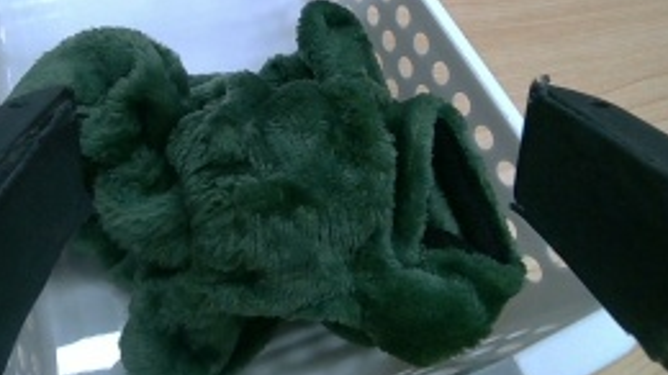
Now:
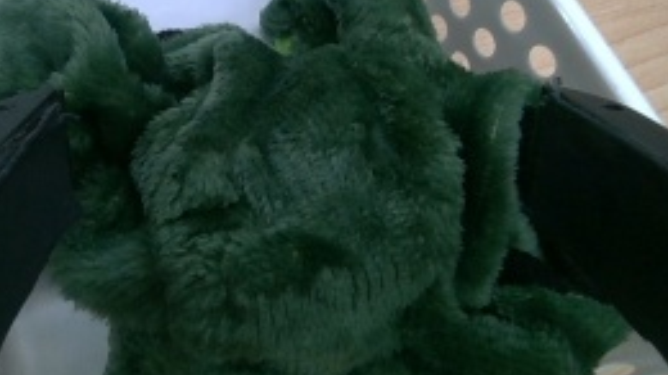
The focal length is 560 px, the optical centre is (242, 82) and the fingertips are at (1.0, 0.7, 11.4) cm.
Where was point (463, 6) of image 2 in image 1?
[408, 69]
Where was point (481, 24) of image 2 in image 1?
[420, 81]
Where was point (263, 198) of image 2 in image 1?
[260, 160]
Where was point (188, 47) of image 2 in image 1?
[204, 84]
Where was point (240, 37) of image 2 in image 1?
[244, 72]
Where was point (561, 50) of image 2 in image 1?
[472, 94]
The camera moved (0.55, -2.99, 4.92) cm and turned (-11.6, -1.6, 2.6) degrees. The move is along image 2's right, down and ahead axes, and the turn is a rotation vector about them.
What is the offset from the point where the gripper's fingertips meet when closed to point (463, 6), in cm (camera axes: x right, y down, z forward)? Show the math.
Match in image 1: (408, 69)
Lens distortion: small
Without the rotation = (408, 69) rotated by (11.6, 1.6, -2.6) degrees = (427, -55)
Shift in y = -55 - 6 = -61 px
Pixels from centre = -55 - 82 = -137 px
Depth = (focal length * move down - pixels from centre * move ahead) / shift = (560 * (-2.99) - (-137) * 4.92) / (-61) = (-1674.4 - (-674.04)) / (-61) = -1000.36 / (-61) = 16.4 cm
Right of the camera = (x - centre x) * depth / focal length = (463 - 242) * 16.4 / 560 = 6.5 cm
Down from the camera = (y - centre y) * depth / focal length = (6 - 82) * 16.4 / 560 = -2.2 cm
Offset = (right, down, depth) - fingertips = (6.5, -2.2, 16.4) - (1.0, 0.7, 11.4) = (5.5, -2.9, 5.0) cm
Between the fingers? no
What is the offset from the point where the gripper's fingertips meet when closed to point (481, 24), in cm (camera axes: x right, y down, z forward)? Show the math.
Match in image 1: (420, 81)
Lens distortion: small
Without the rotation = (420, 81) rotated by (11.6, 1.6, -2.6) degrees = (439, -43)
Shift in y = -43 - 24 = -67 px
Pixels from centre = -43 - 82 = -125 px
Depth = (focal length * move down - pixels from centre * move ahead) / shift = (560 * (-2.99) - (-125) * 4.92) / (-67) = (-1674.4 - (-615)) / (-67) = -1059.4 / (-67) = 15.8 cm
Right of the camera = (x - centre x) * depth / focal length = (481 - 242) * 15.8 / 560 = 6.7 cm
Down from the camera = (y - centre y) * depth / focal length = (24 - 82) * 15.8 / 560 = -1.6 cm
Offset = (right, down, depth) - fingertips = (6.7, -1.6, 15.8) - (1.0, 0.7, 11.4) = (5.7, -2.3, 4.4) cm
Between the fingers? no
